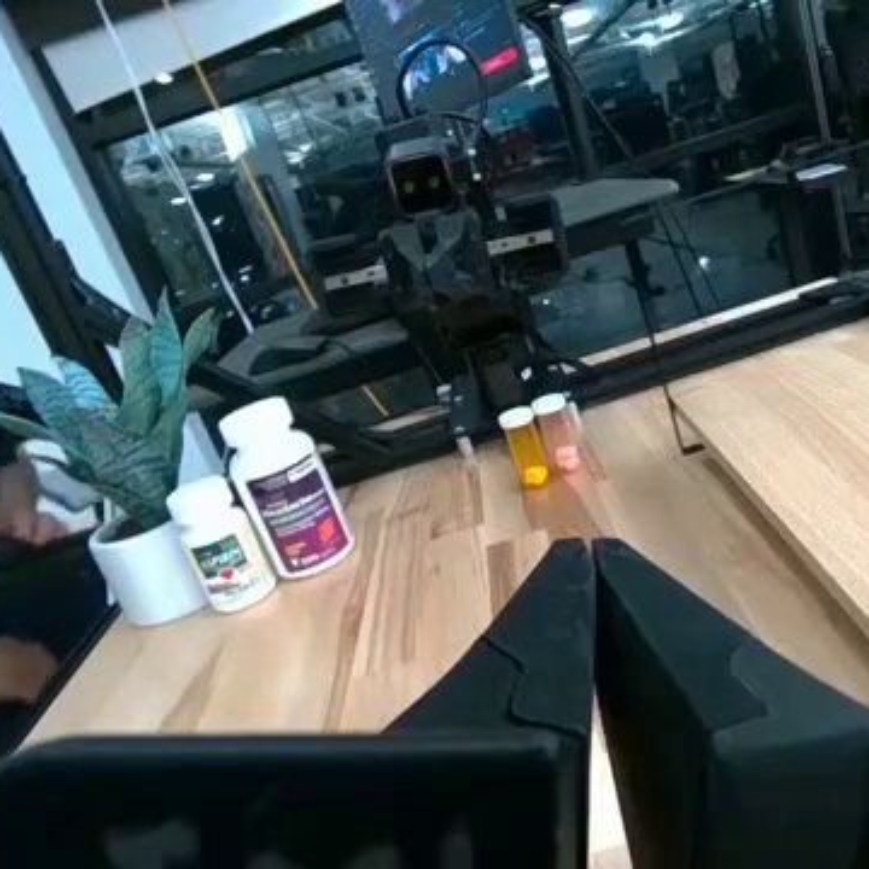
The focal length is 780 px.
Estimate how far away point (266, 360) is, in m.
1.11
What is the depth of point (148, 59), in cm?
313.2
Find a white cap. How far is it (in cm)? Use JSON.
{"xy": [264, 418], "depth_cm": 56.8}
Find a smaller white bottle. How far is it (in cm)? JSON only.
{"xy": [216, 539], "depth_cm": 55.7}
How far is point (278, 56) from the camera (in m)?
3.20
